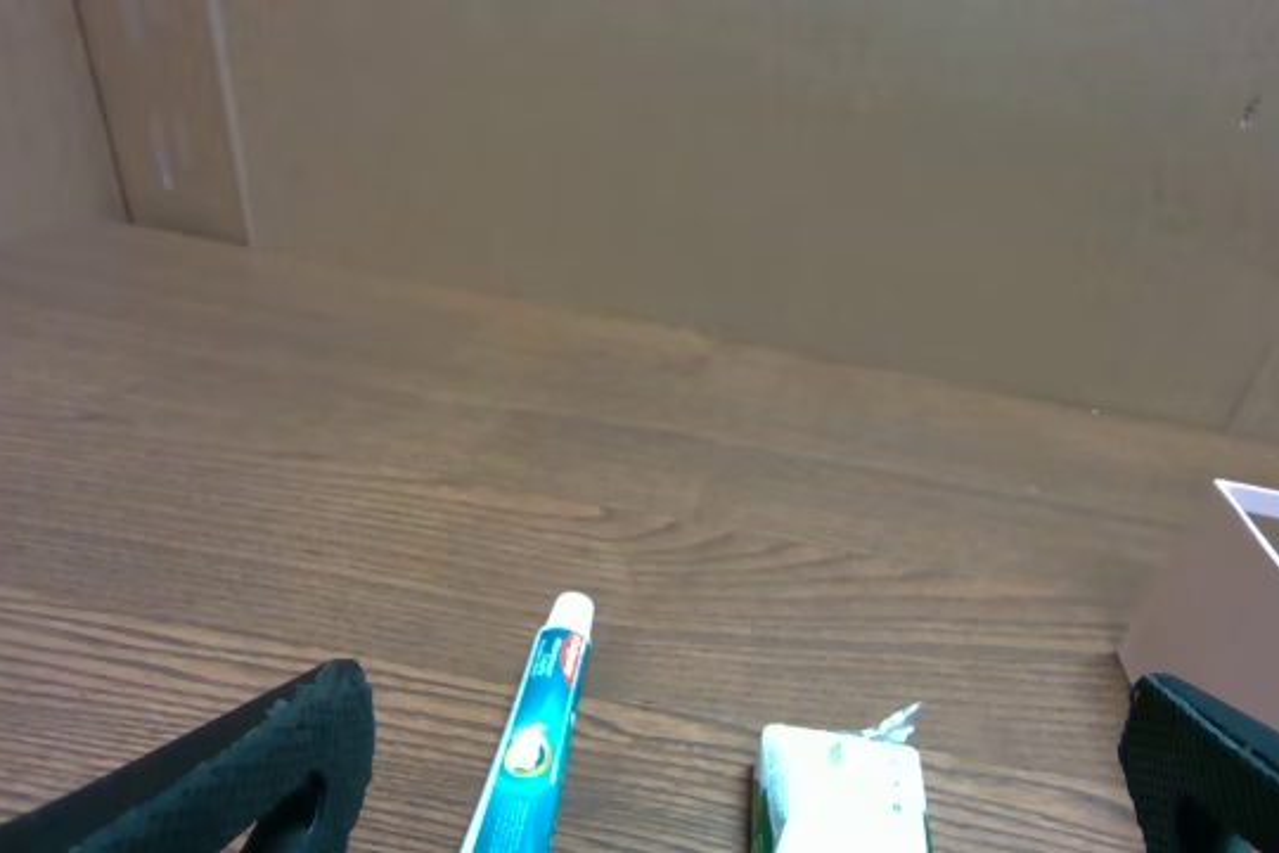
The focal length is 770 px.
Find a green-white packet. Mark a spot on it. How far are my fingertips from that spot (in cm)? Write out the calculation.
Where the fingertips would meet: at (745, 701), depth ≈ 9.5 cm
Green-white packet: at (837, 802), depth ≈ 24.5 cm
Forward = object depth - fingertip depth = 24.5 - 9.5 = 15.0 cm
Right of the fingertips ≈ 2.8 cm
Down from the fingertips ≈ 8.6 cm
Total distance = √(forward² + right² + down²) = √(15.0² + 2.8² + 8.6²) = 17.5 cm
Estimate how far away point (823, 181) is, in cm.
55.4
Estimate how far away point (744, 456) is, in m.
0.47
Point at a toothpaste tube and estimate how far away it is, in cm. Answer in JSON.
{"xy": [522, 759], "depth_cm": 25.1}
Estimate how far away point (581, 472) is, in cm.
42.7
